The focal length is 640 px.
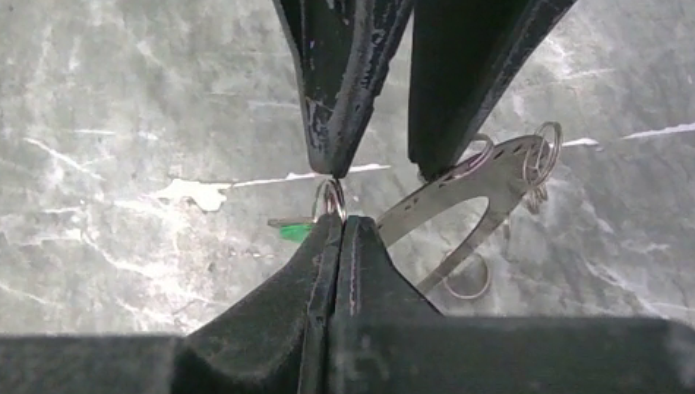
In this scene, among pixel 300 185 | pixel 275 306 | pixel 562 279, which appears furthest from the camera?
pixel 300 185

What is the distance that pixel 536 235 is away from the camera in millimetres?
287

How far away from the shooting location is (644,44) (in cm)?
30.6

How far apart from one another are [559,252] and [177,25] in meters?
0.229

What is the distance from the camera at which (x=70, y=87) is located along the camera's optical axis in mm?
340

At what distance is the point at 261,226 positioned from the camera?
30.5 centimetres

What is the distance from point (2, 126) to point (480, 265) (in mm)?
257

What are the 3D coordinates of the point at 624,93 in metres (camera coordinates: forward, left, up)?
(0.300, -0.135, 0.051)

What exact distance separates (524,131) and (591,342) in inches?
11.04

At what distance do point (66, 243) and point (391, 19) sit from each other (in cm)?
24.8

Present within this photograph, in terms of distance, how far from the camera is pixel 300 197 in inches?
12.06

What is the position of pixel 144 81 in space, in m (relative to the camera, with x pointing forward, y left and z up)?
(0.335, 0.107, 0.061)

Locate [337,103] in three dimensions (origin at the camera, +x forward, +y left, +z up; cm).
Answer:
(13.9, 0.2, 2.1)

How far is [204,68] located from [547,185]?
0.184 metres

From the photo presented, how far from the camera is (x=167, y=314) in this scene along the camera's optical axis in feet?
0.981

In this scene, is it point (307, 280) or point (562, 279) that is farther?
point (562, 279)

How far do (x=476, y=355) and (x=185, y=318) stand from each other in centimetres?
28.0

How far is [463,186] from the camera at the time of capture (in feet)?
0.588

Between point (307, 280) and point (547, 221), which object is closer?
point (307, 280)

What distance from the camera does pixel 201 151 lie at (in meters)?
0.320

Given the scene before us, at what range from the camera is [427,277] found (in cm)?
28.2

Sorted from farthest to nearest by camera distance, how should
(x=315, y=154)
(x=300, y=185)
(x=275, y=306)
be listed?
(x=300, y=185) → (x=315, y=154) → (x=275, y=306)

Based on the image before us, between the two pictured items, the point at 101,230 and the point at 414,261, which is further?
the point at 101,230
